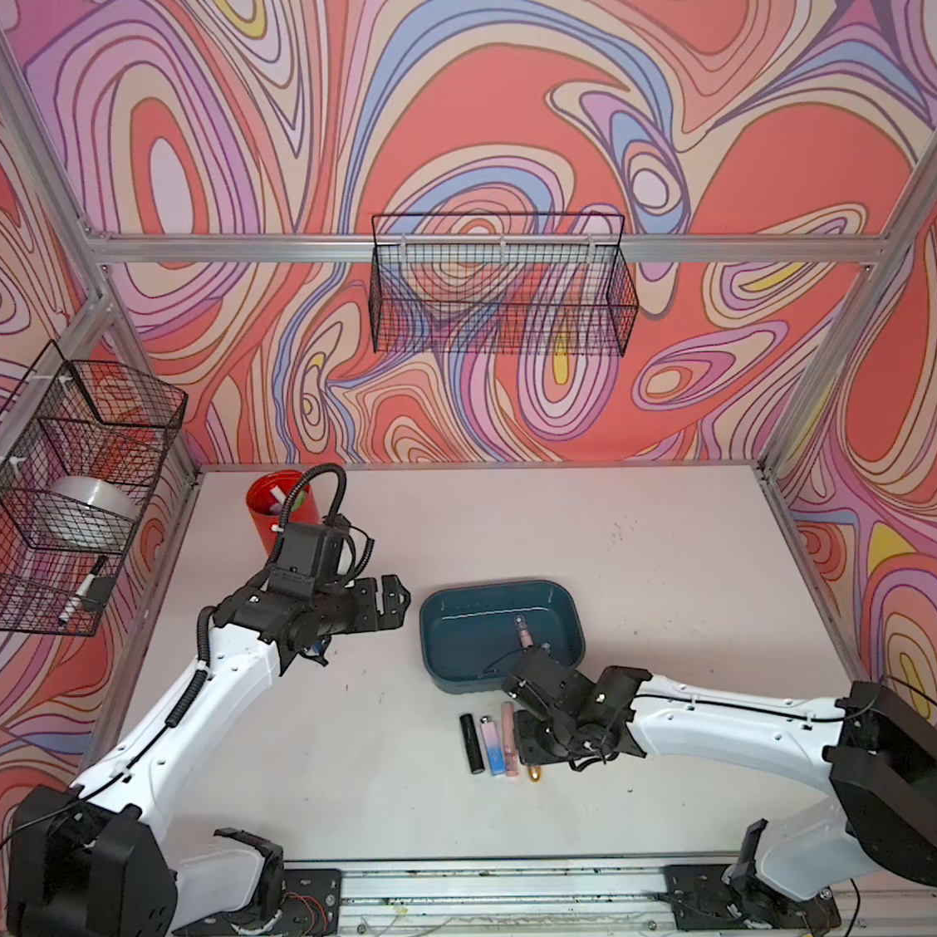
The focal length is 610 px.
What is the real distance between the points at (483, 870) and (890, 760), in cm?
49.7
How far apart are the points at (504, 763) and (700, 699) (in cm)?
38.1
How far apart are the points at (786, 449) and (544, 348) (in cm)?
54.0
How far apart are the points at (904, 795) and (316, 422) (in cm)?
103.3
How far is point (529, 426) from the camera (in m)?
1.206
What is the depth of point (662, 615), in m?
1.026
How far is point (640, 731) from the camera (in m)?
0.571
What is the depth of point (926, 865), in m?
0.432
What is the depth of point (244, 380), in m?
1.112
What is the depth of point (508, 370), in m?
1.111
